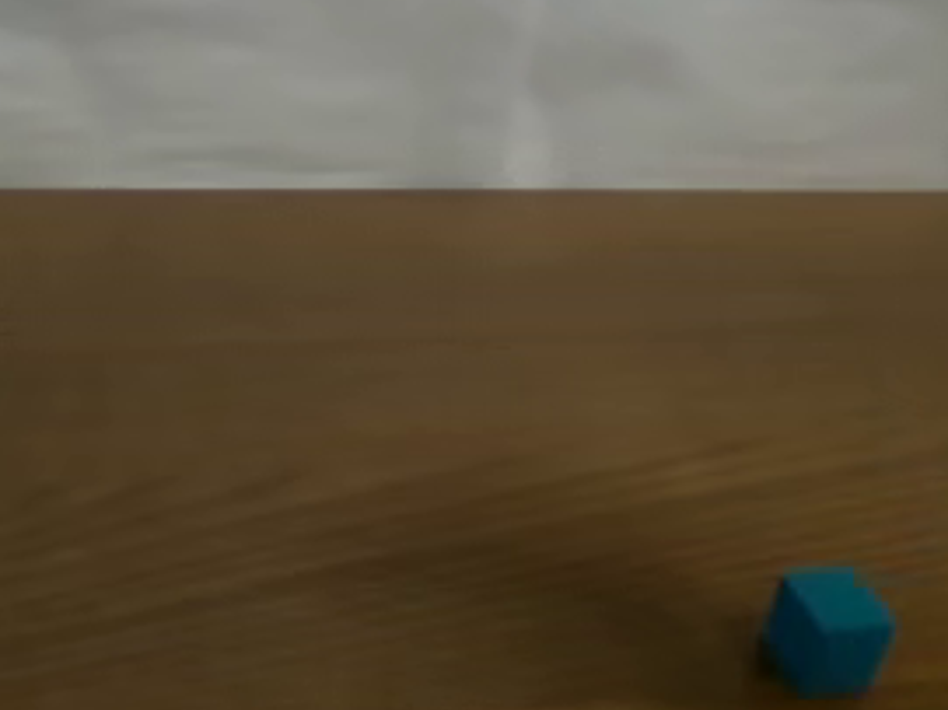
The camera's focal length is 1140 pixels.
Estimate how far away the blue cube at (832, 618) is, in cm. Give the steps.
Actual span ~ 4.2 cm
Edge pixels: (803, 694), (852, 571)
Span in pixels = sqrt((852 - 803)**2 + (694 - 571)**2) = 132 px
Depth = focal length * actual span / span in pixels = 1140 * 4.2 / 132 = 36.3 cm
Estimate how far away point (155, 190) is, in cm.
63.1
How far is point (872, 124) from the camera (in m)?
0.716
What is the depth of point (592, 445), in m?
0.456
